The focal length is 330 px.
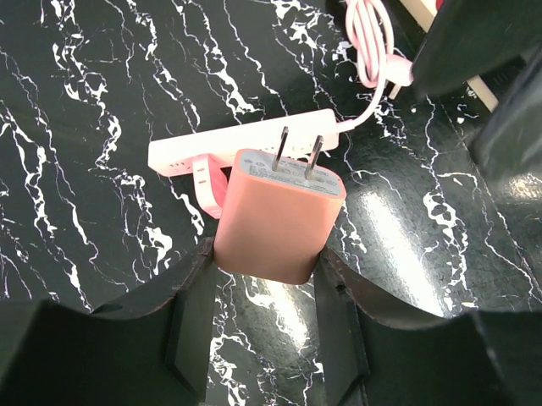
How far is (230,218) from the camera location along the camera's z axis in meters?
0.118

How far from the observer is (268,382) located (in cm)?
37.9

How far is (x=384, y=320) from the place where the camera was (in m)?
0.064

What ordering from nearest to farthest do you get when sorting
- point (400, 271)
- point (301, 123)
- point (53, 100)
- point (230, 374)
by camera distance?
point (301, 123), point (400, 271), point (230, 374), point (53, 100)

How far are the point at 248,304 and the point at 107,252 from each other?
0.187 meters

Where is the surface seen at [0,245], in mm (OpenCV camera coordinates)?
(-355, 52, 427)

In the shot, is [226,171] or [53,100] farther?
[53,100]

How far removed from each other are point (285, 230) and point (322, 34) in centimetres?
32.2

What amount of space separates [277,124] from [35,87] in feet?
1.070

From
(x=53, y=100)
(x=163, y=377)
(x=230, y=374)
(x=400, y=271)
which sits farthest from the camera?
(x=53, y=100)

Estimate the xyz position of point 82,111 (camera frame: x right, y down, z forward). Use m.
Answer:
(-0.236, -0.118, 0.408)

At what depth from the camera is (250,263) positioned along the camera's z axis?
12.8 cm

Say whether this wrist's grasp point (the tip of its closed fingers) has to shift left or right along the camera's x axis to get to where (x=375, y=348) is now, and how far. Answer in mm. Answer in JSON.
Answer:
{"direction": "right", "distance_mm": 22}

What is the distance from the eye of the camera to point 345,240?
36.5 centimetres

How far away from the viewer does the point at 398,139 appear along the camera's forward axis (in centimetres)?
35.5

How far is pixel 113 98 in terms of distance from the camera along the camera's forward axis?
402 mm

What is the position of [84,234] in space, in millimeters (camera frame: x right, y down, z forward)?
(-235, 36, 410)

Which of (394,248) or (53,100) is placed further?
(53,100)

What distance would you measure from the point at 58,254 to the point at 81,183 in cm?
9.5

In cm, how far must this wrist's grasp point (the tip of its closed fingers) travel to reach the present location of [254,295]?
24.6

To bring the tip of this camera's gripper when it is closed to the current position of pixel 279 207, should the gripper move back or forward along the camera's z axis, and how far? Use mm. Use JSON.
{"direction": "back", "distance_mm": 36}

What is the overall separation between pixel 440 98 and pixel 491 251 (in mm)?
170

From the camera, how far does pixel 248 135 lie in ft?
1.097

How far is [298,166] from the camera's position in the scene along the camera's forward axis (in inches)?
4.93

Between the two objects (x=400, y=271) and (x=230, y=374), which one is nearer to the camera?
(x=400, y=271)

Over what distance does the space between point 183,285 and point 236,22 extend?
37.3cm

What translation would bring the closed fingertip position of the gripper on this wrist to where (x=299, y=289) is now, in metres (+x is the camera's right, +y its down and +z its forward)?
(0.033, 0.075, 0.223)
